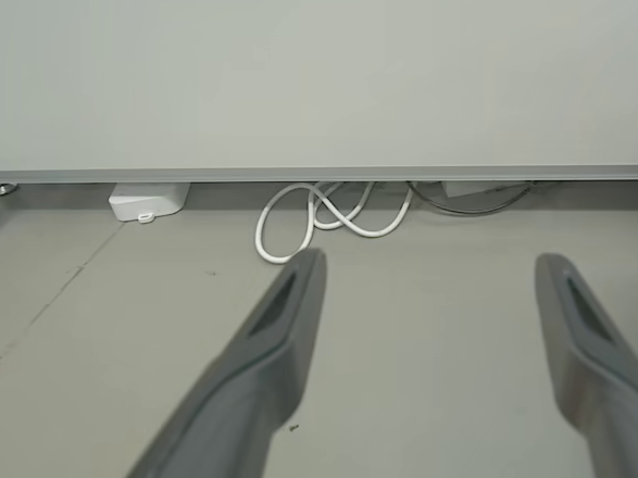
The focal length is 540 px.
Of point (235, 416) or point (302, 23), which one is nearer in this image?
point (235, 416)

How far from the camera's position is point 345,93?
0.600 meters

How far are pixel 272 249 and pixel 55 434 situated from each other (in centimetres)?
29.1

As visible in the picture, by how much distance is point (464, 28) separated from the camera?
512 mm

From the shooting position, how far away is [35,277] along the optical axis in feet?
2.494

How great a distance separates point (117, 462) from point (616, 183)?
2.116 feet

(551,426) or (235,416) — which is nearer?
(235,416)

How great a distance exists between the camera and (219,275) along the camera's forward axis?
683 mm

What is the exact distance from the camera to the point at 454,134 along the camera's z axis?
1.943ft

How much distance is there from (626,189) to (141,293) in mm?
620

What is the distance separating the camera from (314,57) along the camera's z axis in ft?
1.906

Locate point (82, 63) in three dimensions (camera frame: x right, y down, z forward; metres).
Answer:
(-0.266, -0.201, 0.674)

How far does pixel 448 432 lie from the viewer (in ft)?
1.484

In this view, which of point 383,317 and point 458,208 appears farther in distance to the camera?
point 458,208

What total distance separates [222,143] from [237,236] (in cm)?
12.1

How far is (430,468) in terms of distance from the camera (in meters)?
0.433

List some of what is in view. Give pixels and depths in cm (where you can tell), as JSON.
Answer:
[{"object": "looped white cable", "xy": [329, 215]}, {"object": "white panel", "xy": [287, 15], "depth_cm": 56.1}]

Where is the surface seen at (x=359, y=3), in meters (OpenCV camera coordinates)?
(0.039, -0.233, 0.530)
